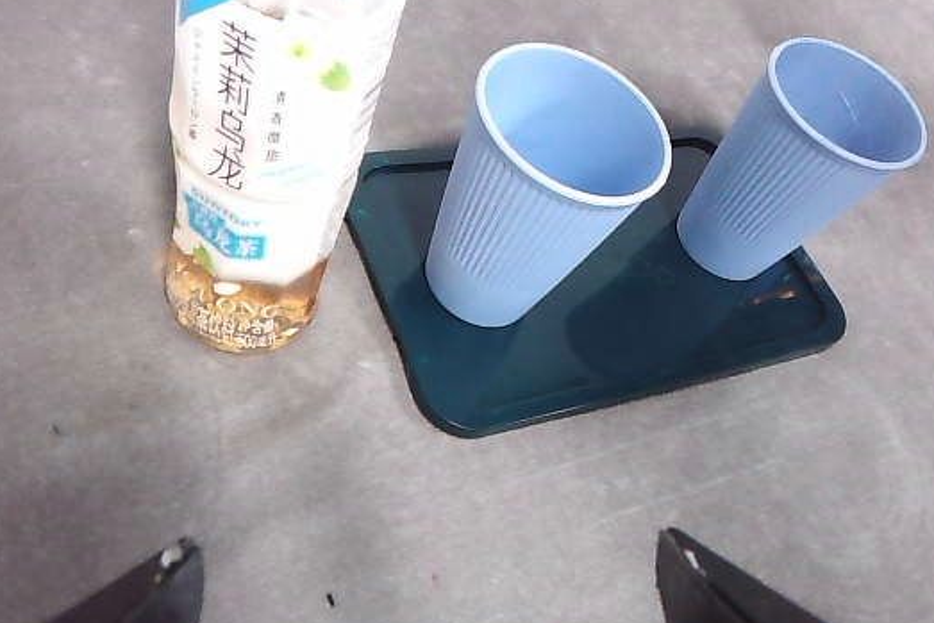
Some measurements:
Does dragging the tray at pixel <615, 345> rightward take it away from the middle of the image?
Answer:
yes
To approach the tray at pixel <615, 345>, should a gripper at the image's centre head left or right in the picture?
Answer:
right
